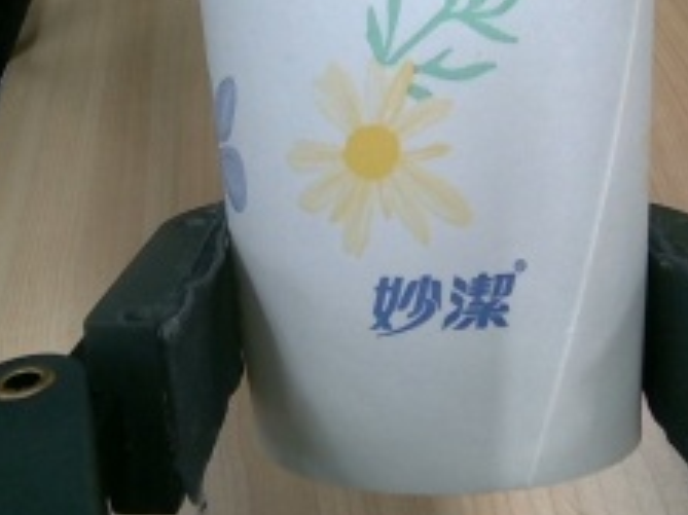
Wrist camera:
Compute the depth of point x=340, y=374 in camera coordinates. Use meters. Answer in JSON.
Answer: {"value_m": 0.077}
For this image, is point x=603, y=41 less than 0.03 metres away from the camera? Answer in JSON.
Answer: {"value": false}
How far is point x=44, y=291 located from point x=603, y=41 in meters? Answer in JSON.
Answer: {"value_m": 0.243}
Which of point x=637, y=90 or point x=655, y=195 is the shorter distance from the camera? Answer in JSON.
Answer: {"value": "point x=637, y=90"}
